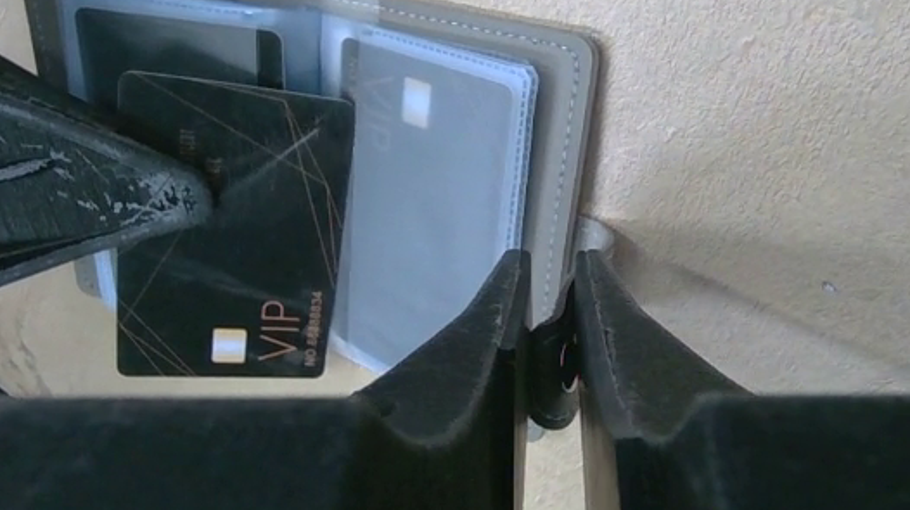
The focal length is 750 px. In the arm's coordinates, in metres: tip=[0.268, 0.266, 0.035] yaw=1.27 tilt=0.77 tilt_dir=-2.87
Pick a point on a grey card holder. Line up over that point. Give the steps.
Grey card holder: pixel (329, 11)
Going straight down, the gripper lands at: (604, 227)
Error right in the picture ~ -0.070 m
Error up in the picture ~ 0.047 m
Picture right, in the arm's axes = (cos(yaw), sin(yaw)) = (cos(1.27), sin(1.27)) = (0.296, 0.955)
Picture up, in the arm's axes = (-sin(yaw), cos(yaw)) = (-0.955, 0.296)
Move = error right * picture right + error up * picture up = -0.070 * (0.296, 0.955) + 0.047 * (-0.955, 0.296) = (-0.066, -0.053) m
Target = tip + move = (0.268, 0.266) + (-0.066, -0.053) = (0.202, 0.213) m
Length of the move = sqrt((-0.066)**2 + (-0.053)**2) = 0.085 m
Lined up already (within 0.02 m)? 0.085 >= 0.02, so no
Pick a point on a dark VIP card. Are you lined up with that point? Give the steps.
Dark VIP card: pixel (227, 286)
Going straight down, the gripper lands at: (604, 227)
Error right in the picture ~ -0.097 m
Error up in the picture ~ -0.023 m
Picture right, in the arm's axes = (cos(yaw), sin(yaw)) = (cos(1.27), sin(1.27)) = (0.296, 0.955)
Picture up, in the arm's axes = (-sin(yaw), cos(yaw)) = (-0.955, 0.296)
Move = error right * picture right + error up * picture up = -0.097 * (0.296, 0.955) + (-0.023) * (-0.955, 0.296) = (-0.007, -0.099) m
Target = tip + move = (0.268, 0.266) + (-0.007, -0.099) = (0.261, 0.167) m
Length of the move = sqrt((-0.007)**2 + (-0.099)**2) = 0.099 m
Lined up (within 0.02 m)? 0.099 >= 0.02, so no
